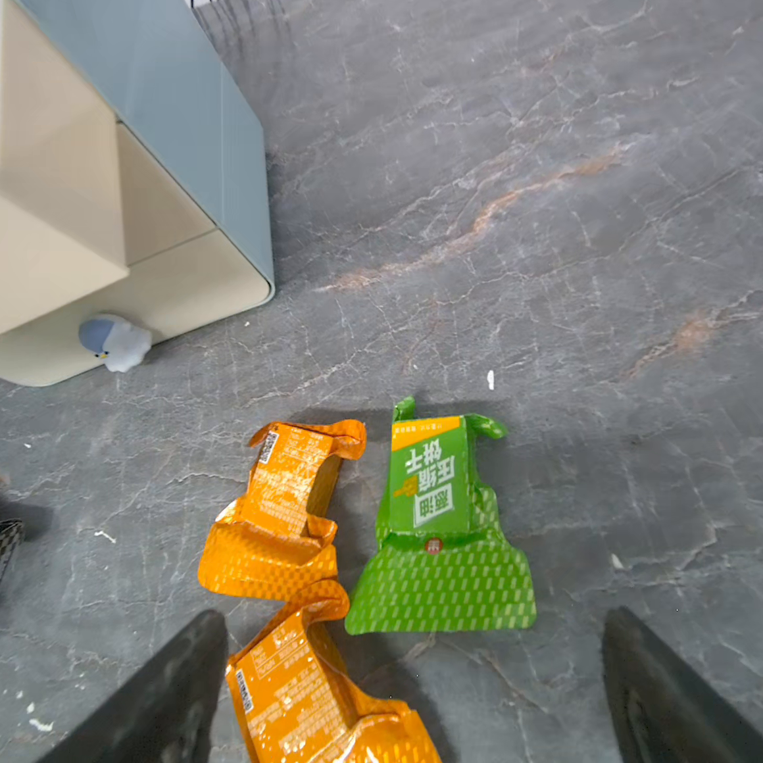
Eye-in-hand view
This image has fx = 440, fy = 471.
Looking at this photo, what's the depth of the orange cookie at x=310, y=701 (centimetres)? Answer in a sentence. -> I'd estimate 15.3 cm.
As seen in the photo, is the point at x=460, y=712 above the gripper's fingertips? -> No.
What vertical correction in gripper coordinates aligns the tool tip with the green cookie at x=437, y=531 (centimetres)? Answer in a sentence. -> You'd move 3.6 cm down.
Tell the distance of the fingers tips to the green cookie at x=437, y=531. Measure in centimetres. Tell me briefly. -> Around 7.1 cm to the green cookie at x=437, y=531.
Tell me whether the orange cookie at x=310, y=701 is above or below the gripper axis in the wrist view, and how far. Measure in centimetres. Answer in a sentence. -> Shift 7.6 cm down to line up.
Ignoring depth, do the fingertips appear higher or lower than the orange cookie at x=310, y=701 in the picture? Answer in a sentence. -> In the picture, the fingertips appear higher than the orange cookie at x=310, y=701.
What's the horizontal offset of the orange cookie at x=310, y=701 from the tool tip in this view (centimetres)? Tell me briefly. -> Just about 3.7 cm left.
